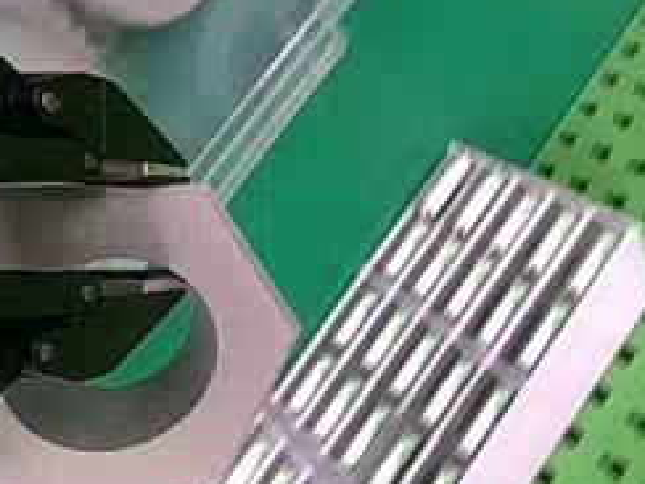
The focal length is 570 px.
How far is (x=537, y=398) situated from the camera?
0.464 metres

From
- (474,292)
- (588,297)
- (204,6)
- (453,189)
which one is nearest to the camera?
(204,6)

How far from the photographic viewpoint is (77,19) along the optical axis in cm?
31.6

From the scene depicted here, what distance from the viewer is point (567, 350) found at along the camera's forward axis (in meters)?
0.457

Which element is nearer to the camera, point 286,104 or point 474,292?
point 286,104

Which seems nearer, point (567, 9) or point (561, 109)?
point (567, 9)

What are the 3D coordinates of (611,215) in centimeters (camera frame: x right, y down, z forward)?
(25.0, -2.3, 46.0)

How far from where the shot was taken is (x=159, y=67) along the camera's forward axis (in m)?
0.350

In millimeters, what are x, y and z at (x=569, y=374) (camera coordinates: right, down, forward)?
(222, 120, 488)

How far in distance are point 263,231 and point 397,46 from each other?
0.669ft

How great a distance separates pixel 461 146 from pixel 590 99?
241 millimetres

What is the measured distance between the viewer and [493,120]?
2.058 ft

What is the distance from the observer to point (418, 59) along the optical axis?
1.722ft

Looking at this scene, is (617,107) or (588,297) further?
(617,107)

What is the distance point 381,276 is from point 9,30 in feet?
1.245

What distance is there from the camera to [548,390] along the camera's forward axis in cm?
47.0

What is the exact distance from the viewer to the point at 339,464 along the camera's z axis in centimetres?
51.8

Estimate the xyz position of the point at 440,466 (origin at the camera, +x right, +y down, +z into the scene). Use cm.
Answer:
(9.7, 18.3, 46.0)

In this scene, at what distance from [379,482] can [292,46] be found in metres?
0.363

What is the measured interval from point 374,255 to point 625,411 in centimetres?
29.8

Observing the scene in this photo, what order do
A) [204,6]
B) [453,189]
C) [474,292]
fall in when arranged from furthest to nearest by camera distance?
[453,189] > [474,292] > [204,6]

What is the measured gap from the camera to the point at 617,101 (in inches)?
26.35

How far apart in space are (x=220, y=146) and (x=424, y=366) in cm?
30.3
